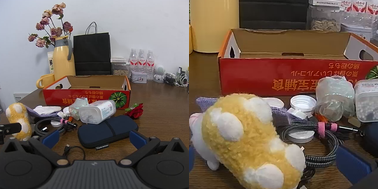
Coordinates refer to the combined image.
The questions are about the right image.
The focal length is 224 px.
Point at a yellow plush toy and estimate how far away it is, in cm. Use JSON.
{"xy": [251, 146], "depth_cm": 16.8}
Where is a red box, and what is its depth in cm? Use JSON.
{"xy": [307, 74], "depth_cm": 36.2}
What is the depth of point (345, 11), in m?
0.747
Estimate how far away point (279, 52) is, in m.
0.574
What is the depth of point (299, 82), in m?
0.369
